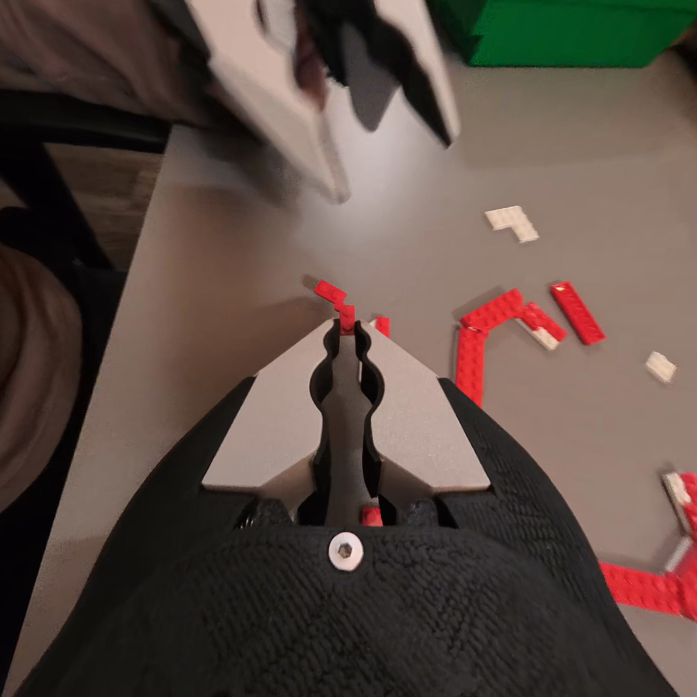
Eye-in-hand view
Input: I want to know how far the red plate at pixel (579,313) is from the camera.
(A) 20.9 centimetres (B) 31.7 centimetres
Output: A
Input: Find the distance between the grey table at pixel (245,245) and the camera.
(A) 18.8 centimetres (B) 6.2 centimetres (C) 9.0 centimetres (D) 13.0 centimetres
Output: A
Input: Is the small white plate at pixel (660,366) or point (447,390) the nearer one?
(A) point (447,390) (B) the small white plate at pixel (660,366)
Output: A
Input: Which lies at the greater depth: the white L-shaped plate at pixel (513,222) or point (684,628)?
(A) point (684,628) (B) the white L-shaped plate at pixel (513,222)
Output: B
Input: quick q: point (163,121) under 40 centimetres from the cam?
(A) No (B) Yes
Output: B
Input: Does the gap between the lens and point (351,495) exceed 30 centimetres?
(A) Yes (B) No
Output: B
